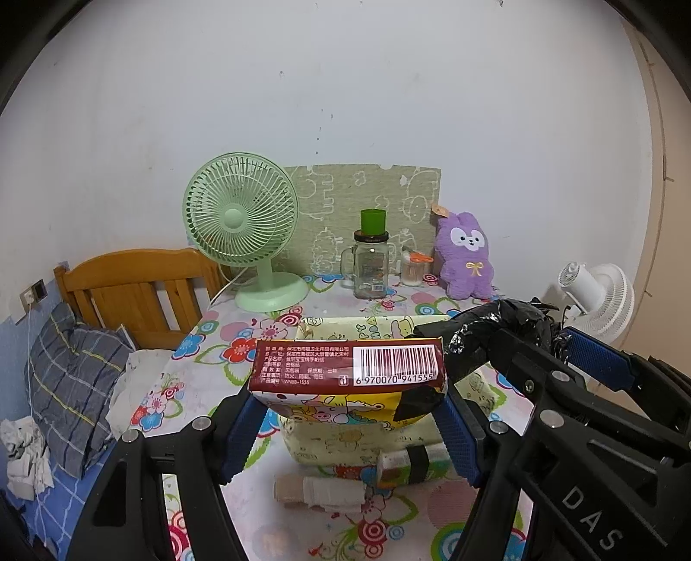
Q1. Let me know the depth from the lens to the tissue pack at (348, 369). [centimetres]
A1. approx. 9 centimetres

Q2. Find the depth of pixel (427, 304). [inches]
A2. approx. 22 inches

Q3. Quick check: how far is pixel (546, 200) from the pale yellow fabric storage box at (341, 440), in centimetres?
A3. approx. 83 centimetres

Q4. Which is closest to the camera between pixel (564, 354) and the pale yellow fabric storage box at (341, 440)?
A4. pixel (564, 354)

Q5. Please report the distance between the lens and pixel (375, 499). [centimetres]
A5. approx. 21 centimetres

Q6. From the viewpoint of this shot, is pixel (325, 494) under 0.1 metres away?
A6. no

